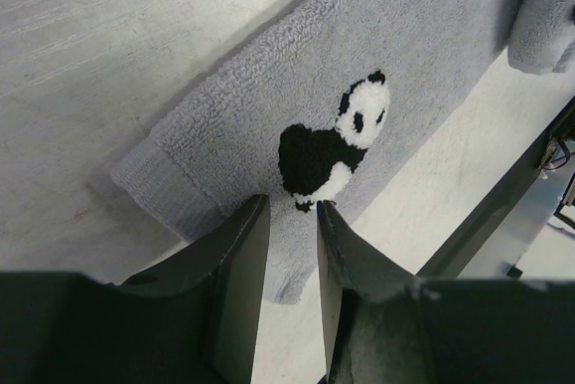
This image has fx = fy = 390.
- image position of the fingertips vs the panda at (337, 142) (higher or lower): lower
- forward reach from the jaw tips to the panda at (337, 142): 3 cm
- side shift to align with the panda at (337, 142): 2 cm to the right
